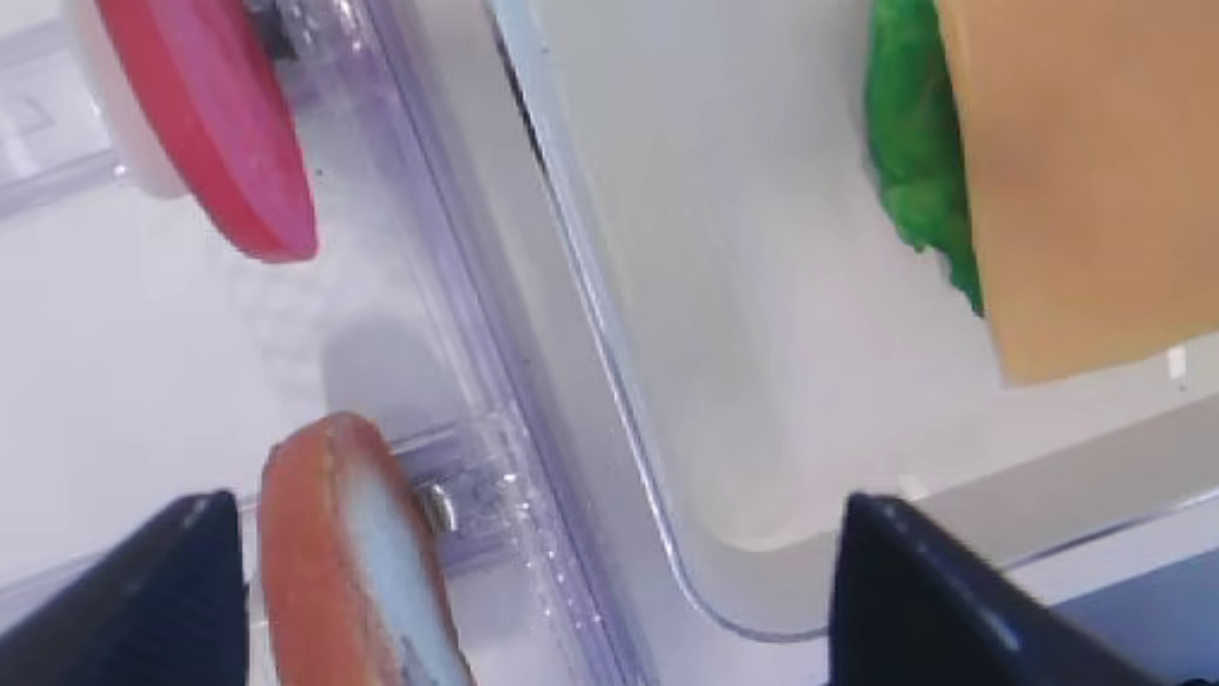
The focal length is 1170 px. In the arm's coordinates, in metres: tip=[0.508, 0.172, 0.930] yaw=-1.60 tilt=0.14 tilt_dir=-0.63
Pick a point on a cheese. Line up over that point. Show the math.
Cheese: at (1124, 46)
Spot straight below the gripper: (480, 225)
Offset right in the image ≈ 0.115 m
Offset up in the image ≈ 0.041 m
Image right, in the arm's axes = (cos(yaw), sin(yaw)) = (cos(-1.60), sin(-1.60)) = (-0.029, -1.000)
Image up, in the arm's axes = (-sin(yaw), cos(yaw)) = (1.000, -0.029)
Move = offset right * image right + offset up * image up = 0.115 * (-0.029, -1.000) + 0.041 * (1.000, -0.029) = (0.038, -0.116) m
Goal = tip + move = (0.508, 0.172) + (0.038, -0.116) = (0.546, 0.056) m
Distance to move = sqrt(0.038^2 + (-0.116)^2) = 0.122 m
Lined up already (within 0.02 m)? 0.122 >= 0.02, so no
